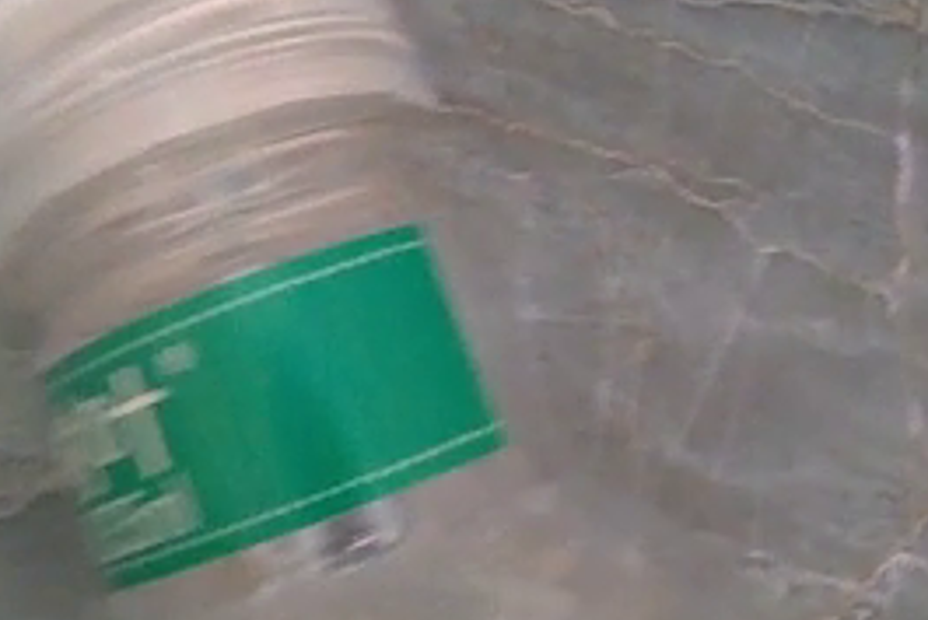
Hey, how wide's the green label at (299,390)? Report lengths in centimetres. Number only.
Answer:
1.9
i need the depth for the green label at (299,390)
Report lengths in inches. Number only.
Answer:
4.0
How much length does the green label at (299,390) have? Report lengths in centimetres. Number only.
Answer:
3.1
